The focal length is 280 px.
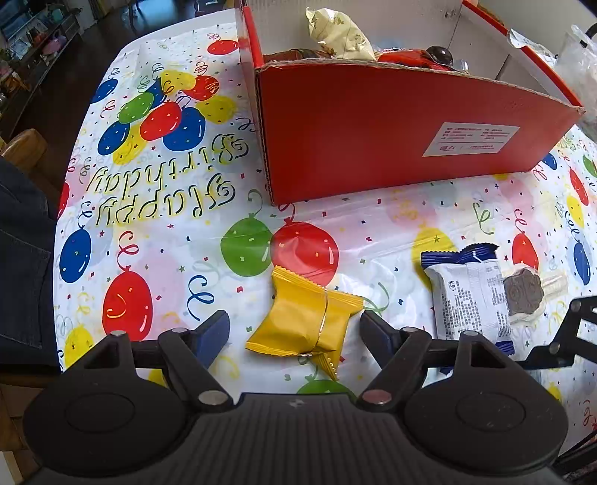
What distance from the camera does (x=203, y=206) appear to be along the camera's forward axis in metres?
0.189

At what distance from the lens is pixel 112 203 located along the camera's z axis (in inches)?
7.59

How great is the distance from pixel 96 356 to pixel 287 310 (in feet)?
0.322

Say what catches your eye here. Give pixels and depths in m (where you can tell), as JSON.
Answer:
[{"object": "red cardboard box", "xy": [392, 134], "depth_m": 0.137}, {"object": "yellow snack packet", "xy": [304, 317], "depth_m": 0.145}, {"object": "clear plastic bag", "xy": [580, 56]}]

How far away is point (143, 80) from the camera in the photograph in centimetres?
25.7

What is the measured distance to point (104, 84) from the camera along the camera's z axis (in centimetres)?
26.5

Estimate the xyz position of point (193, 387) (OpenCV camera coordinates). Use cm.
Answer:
(-2.7, 3.6, 6.3)

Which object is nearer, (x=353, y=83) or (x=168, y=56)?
(x=353, y=83)

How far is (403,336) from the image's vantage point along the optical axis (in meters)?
0.101

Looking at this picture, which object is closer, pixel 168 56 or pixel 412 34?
pixel 412 34

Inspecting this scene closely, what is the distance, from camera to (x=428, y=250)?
0.179 metres

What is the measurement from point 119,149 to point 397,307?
0.884 feet

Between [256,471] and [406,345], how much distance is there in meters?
0.067

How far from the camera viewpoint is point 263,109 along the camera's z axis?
10.9cm

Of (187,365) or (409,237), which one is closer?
(187,365)

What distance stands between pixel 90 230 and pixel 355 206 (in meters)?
0.210

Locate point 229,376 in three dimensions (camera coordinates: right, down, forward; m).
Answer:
(-0.039, 0.075, 0.149)

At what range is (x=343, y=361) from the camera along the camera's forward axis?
0.153 meters
